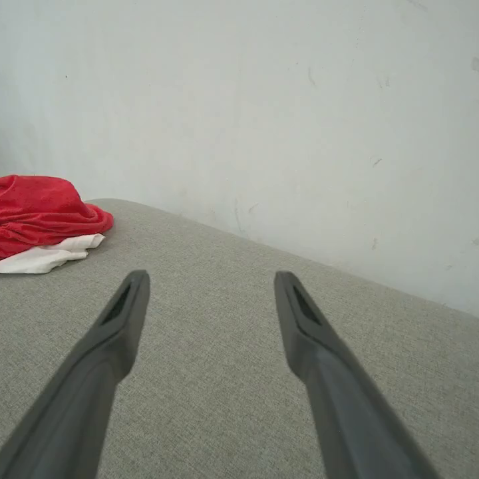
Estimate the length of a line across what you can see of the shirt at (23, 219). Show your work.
True size: about 12.6 cm
Edge pixels: (22, 273), (25, 175)
Apparent size = sqrt((25 - 22)^2 + (273 - 175)^2) = 98 px
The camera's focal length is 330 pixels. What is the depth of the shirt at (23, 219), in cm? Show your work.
Depth = focal length * true size / apparent size = 330 * 12.6 / 98 = 42.4 cm
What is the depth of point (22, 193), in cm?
40.6
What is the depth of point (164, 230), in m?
0.521
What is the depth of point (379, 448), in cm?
5.6
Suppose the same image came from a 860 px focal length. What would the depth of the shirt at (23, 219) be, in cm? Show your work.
Depth = focal length * true size / apparent size = 860 * 12.6 / 98 = 110.6 cm
